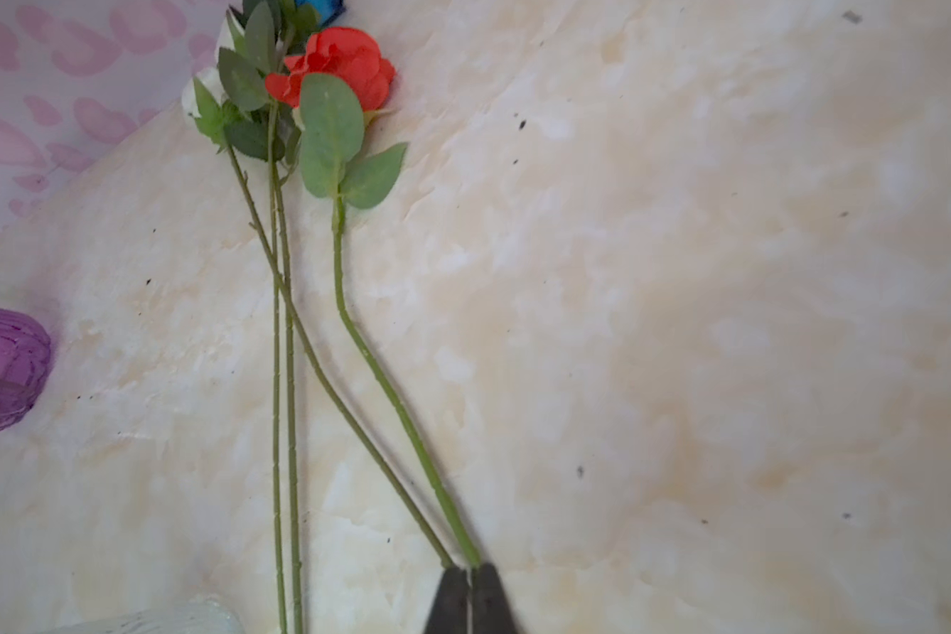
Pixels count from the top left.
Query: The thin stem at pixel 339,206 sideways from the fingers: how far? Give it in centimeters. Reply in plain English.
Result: The arm's lateral step to align the jaws with the thin stem at pixel 339,206 is 8.0 centimeters left.
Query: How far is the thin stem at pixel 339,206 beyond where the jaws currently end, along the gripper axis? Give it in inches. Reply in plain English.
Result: To be level with the thin stem at pixel 339,206, the gripper must still advance 9.9 inches.
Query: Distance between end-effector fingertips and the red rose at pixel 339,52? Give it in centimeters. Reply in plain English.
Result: Measured from the fingertips, the red rose at pixel 339,52 is 31.0 centimeters away.
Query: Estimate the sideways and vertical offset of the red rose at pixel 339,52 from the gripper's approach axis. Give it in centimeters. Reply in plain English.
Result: Aligning the claw with the red rose at pixel 339,52 in the gripper frame takes 7.7 centimeters left and 9.3 centimeters up.
